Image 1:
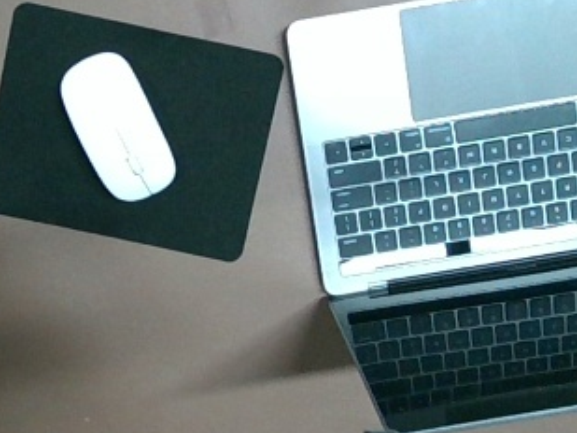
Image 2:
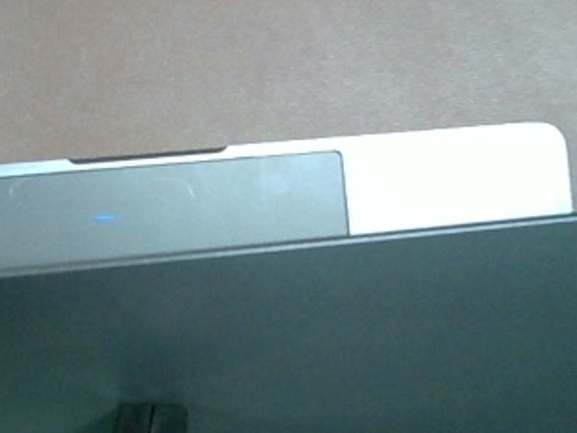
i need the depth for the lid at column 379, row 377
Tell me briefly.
About 165 millimetres from the camera.
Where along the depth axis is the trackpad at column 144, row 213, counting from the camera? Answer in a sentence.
I'd say 241 millimetres.
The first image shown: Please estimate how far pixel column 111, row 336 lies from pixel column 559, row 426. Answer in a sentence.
My estimate is 365 millimetres.
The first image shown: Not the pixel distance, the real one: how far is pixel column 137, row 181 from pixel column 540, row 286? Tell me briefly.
Looks like 299 millimetres.
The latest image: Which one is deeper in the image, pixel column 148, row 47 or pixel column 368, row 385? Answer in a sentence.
It would be pixel column 148, row 47.
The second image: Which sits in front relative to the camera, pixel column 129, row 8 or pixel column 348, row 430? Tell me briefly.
Closer: pixel column 348, row 430
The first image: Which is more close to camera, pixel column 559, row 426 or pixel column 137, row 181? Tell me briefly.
Should be pixel column 137, row 181.
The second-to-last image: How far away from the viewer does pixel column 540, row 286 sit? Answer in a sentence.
The camera is 543 millimetres from pixel column 540, row 286.
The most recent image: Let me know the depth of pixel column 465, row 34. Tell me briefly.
273 millimetres or so.
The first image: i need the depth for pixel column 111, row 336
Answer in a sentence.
The depth is 564 millimetres.
